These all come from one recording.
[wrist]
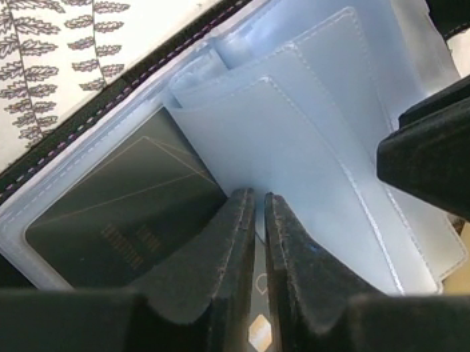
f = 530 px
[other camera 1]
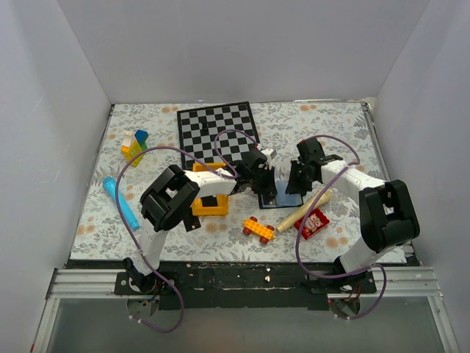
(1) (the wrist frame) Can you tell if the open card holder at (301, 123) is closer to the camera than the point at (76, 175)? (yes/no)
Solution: No
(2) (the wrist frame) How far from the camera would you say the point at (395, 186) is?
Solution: I'd estimate 5.6 in.
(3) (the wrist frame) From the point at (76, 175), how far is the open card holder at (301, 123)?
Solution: approx 2.5 in
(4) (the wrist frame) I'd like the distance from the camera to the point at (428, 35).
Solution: That's 6.6 in.
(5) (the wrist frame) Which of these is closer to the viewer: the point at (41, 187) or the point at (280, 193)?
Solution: Pretty sure it's the point at (41, 187).
